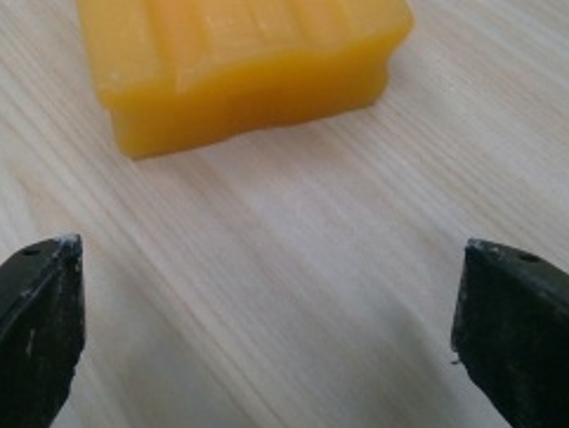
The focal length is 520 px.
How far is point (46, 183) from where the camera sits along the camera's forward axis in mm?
126

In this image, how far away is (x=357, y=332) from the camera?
0.117m

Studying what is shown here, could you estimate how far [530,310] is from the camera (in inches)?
3.05

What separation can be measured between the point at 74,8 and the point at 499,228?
0.134 metres

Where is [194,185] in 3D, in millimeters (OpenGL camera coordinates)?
(-23, 7, -129)

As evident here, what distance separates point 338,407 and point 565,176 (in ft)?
0.266

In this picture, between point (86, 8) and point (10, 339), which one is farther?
point (86, 8)

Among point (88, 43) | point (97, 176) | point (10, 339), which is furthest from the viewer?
point (97, 176)

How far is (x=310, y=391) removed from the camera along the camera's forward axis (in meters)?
0.111

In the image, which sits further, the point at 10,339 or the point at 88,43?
the point at 88,43

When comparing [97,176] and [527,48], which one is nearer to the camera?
[97,176]

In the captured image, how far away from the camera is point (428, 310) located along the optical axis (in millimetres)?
121

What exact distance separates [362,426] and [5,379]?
0.075m

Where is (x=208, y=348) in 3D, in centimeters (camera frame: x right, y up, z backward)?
(-1.7, -3.0, -11.3)

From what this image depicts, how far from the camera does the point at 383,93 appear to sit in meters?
0.139

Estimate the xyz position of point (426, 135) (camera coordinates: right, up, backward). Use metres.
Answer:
(0.036, 0.020, -0.139)

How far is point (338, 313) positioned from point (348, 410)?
0.068 feet

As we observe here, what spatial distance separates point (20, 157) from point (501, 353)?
0.389 feet

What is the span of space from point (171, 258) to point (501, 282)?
0.233 feet

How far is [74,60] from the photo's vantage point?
142 mm

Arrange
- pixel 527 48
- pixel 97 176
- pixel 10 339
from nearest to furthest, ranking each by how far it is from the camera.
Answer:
pixel 10 339 < pixel 97 176 < pixel 527 48

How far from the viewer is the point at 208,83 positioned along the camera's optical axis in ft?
0.361

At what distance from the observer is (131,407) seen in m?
0.107
